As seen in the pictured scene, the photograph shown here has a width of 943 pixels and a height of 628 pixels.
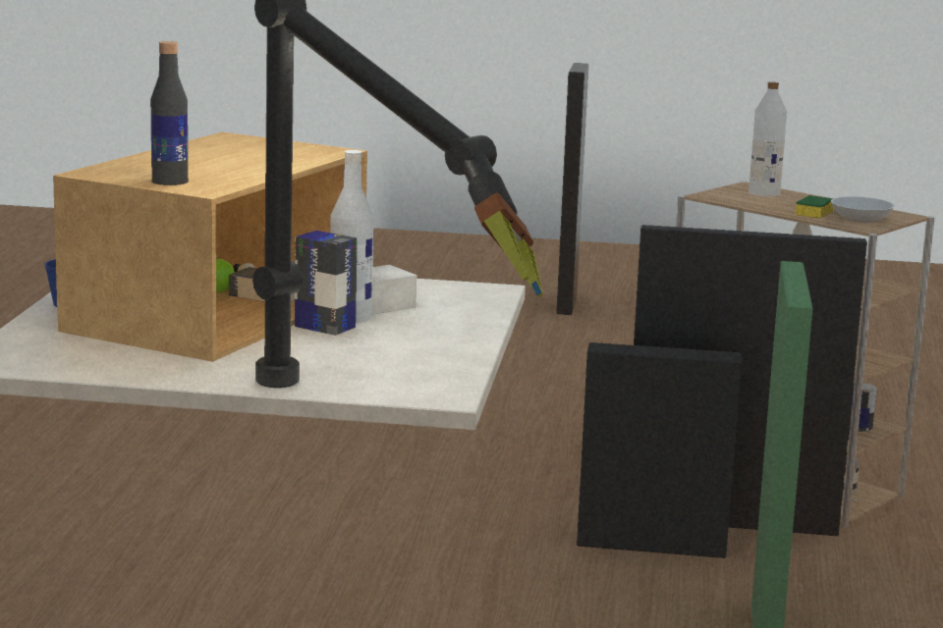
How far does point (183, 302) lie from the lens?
2905 mm

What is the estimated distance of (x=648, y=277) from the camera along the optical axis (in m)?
4.554

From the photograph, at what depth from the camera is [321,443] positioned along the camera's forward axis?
5228 mm

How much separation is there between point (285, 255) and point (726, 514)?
2060 millimetres

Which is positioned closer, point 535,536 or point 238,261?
point 238,261

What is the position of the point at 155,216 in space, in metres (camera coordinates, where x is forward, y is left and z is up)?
(2.888, 0.514, 0.159)

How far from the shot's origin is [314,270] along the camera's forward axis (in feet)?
10.049

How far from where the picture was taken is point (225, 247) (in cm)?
344.6

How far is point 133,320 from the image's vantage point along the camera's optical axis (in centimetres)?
296.0

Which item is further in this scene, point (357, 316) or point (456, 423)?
point (357, 316)

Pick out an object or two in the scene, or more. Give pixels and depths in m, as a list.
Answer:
- bottle [169,122]: 2.892 m

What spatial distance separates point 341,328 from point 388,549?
5.011ft

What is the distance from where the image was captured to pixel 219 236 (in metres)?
3.442

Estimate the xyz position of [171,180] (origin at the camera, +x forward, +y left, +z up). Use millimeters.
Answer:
(2919, 493, 220)

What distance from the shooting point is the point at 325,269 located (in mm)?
3050

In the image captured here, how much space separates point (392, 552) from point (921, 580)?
1.325 metres

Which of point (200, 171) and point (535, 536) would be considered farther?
point (535, 536)

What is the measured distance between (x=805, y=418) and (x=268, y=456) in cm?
154.1
